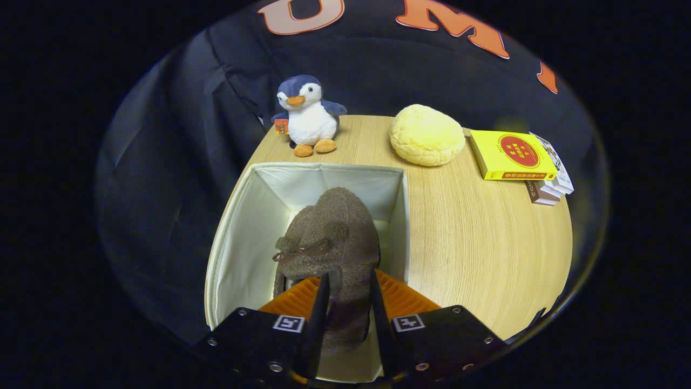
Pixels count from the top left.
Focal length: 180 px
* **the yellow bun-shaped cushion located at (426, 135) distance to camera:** 0.296 m
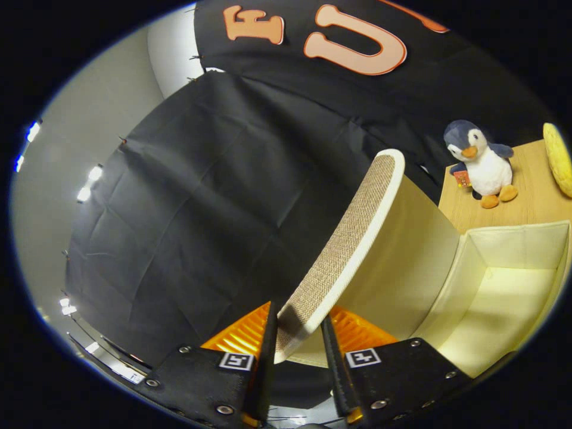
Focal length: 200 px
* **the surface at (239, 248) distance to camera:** 0.747 m
